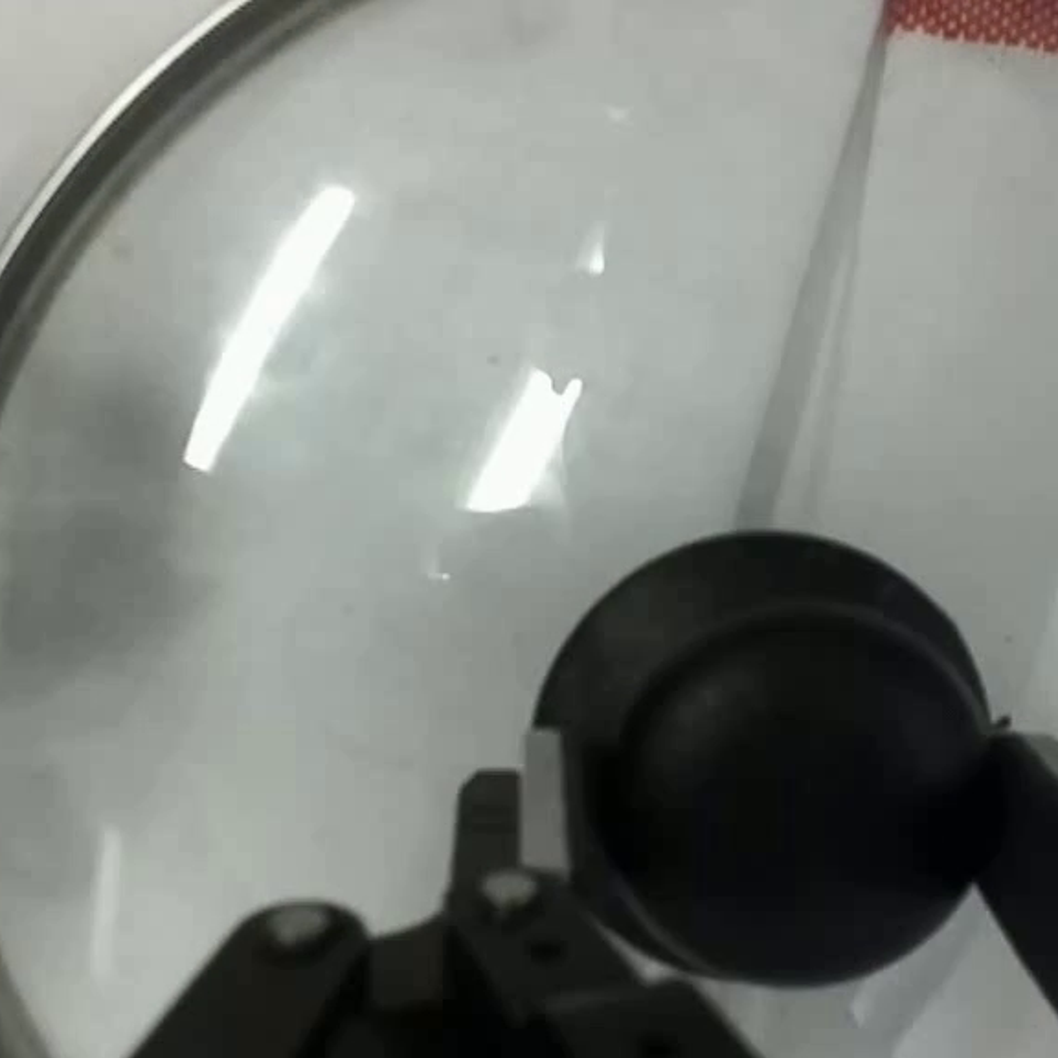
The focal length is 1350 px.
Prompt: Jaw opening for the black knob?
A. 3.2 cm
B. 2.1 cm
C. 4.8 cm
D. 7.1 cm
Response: C

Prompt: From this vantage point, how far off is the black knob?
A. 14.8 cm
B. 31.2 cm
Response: A

